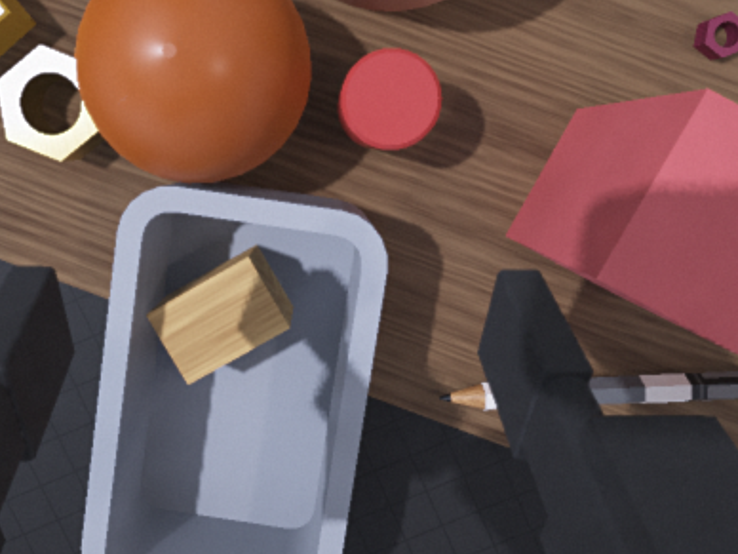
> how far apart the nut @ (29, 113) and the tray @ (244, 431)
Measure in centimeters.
About 13.2 cm
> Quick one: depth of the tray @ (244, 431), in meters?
About 0.228 m
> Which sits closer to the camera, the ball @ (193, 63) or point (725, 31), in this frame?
The ball @ (193, 63)
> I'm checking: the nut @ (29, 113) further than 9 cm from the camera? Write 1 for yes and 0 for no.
1
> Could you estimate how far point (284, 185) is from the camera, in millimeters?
About 215 mm
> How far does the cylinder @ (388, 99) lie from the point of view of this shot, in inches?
About 6.9 in
